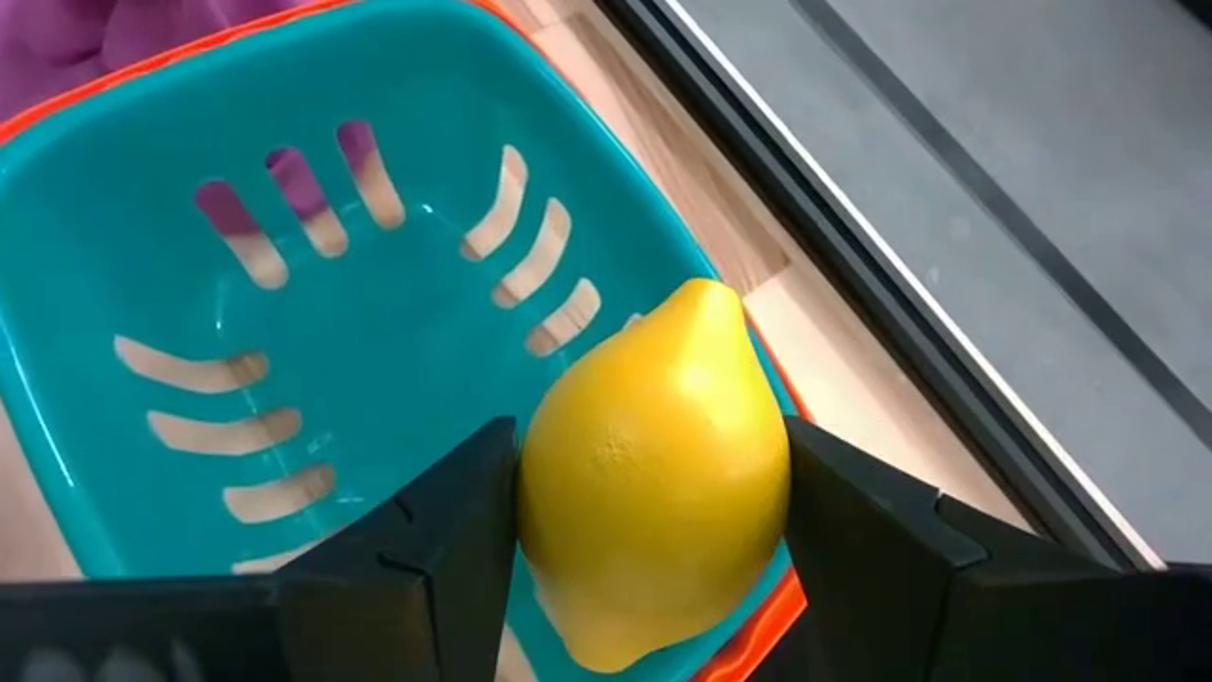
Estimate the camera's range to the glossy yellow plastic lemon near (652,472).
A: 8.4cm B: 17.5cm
A
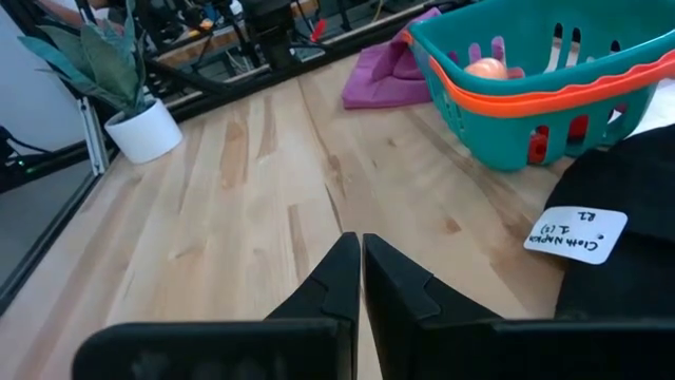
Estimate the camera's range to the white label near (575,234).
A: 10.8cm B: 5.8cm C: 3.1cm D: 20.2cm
D
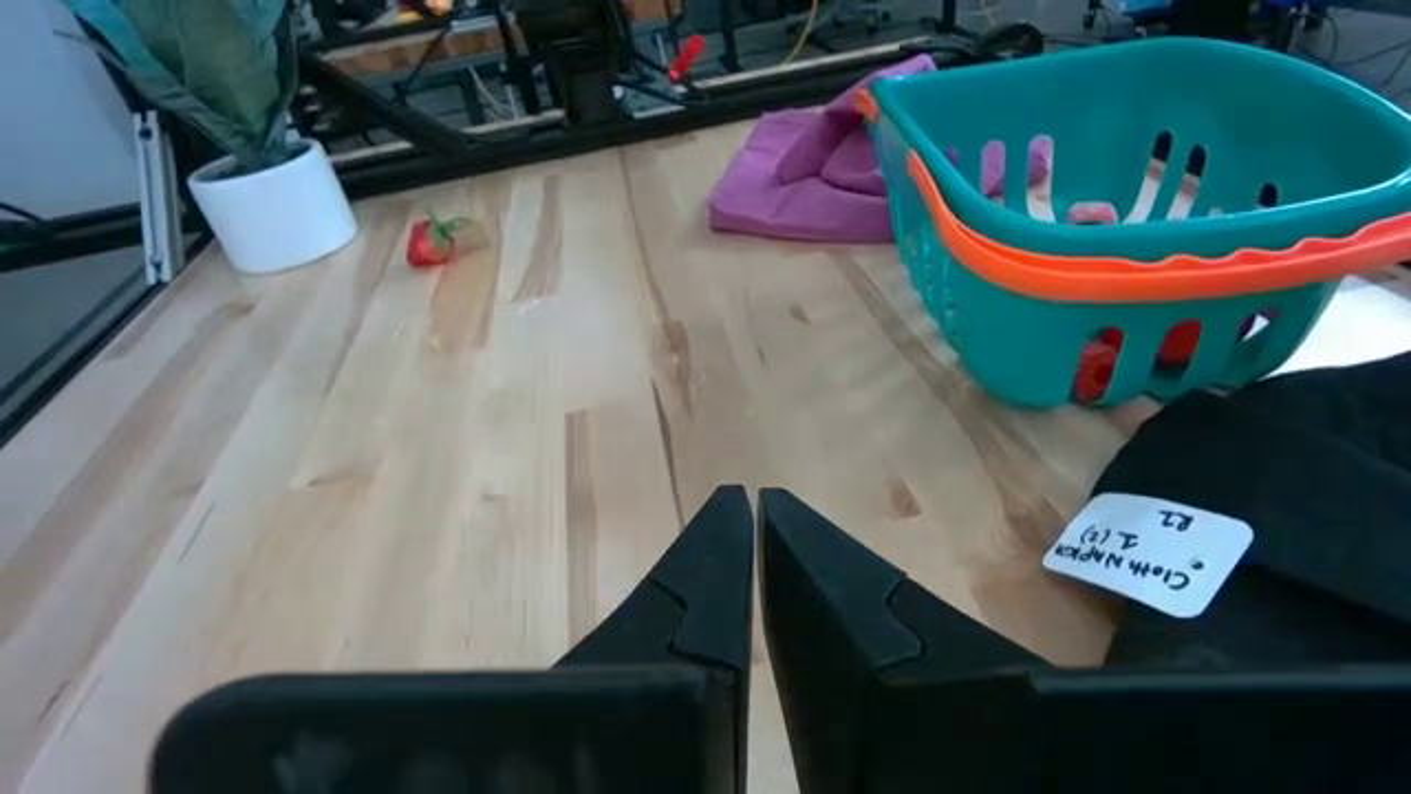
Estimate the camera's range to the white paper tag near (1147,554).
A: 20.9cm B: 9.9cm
A
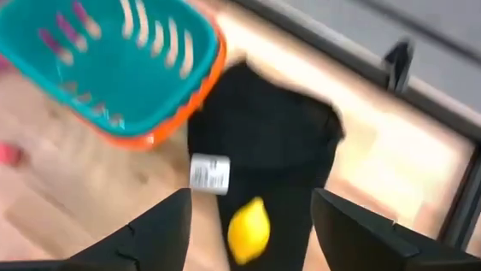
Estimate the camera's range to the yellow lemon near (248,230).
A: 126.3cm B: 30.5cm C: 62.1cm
B
